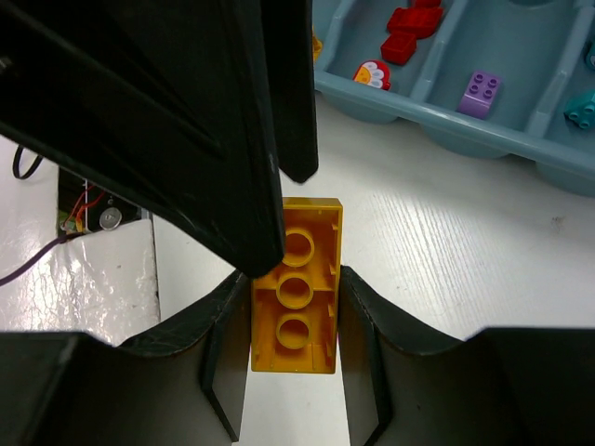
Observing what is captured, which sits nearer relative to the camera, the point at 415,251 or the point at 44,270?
the point at 415,251

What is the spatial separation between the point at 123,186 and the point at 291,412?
0.331 metres

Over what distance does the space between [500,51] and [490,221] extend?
0.223 metres

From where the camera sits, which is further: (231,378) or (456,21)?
(456,21)

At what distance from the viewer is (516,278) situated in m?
0.362

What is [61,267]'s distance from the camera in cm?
45.1

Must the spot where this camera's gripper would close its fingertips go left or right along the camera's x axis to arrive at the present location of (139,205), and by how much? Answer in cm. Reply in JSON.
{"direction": "left", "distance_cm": 3.8}

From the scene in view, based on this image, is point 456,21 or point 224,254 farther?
point 456,21

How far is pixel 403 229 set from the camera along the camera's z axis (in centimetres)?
39.8

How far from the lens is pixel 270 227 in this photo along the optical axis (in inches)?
3.56

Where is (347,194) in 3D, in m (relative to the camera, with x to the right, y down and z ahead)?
(0.061, -0.031, 0.423)

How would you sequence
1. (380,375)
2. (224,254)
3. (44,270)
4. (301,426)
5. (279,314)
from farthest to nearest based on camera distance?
1. (44,270)
2. (301,426)
3. (279,314)
4. (224,254)
5. (380,375)

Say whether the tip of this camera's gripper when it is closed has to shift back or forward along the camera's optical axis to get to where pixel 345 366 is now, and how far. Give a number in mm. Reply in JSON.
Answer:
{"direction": "back", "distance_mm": 35}

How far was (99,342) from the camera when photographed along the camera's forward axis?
0.041 metres

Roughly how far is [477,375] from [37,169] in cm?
61.7

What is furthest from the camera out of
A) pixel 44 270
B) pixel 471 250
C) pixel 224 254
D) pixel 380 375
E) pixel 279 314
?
pixel 44 270

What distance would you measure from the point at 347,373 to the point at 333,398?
0.270m

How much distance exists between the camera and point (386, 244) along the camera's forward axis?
0.395 metres

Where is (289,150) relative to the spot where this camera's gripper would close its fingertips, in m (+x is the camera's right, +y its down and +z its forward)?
(-0.002, -0.051, 0.006)

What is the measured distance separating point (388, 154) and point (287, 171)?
0.299 metres

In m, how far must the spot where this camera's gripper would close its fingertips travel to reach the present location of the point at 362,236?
0.264

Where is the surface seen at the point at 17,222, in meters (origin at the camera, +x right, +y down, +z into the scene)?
(-0.373, 0.001, 0.487)

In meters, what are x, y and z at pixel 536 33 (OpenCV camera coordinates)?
(0.297, -0.230, 0.444)

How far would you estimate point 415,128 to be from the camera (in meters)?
0.438

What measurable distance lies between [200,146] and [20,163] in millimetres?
576

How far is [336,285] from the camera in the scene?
127 millimetres

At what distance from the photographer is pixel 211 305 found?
99 mm
